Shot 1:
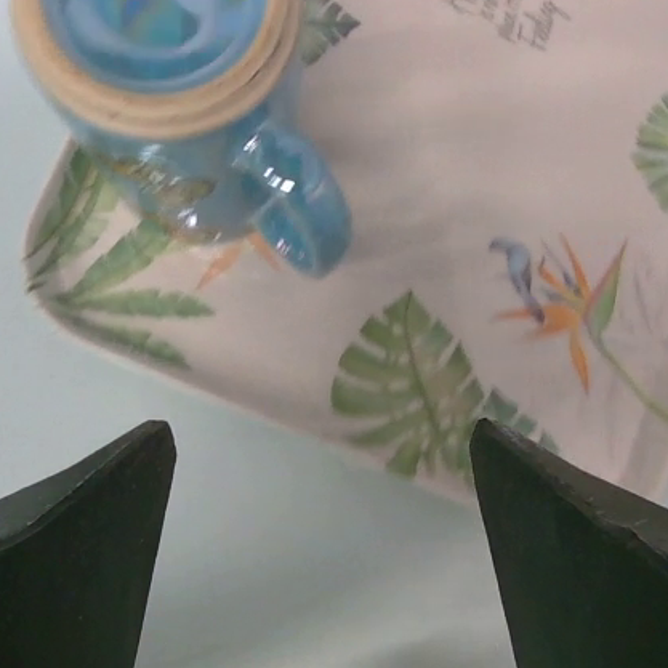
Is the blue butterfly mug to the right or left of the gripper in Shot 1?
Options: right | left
left
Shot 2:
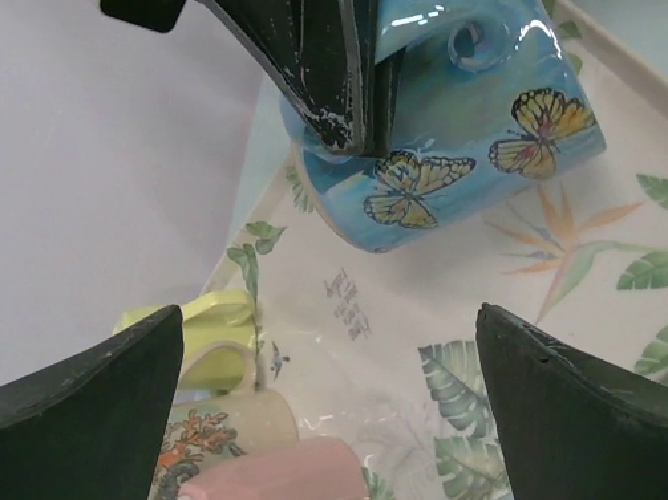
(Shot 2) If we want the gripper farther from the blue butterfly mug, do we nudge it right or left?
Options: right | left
left
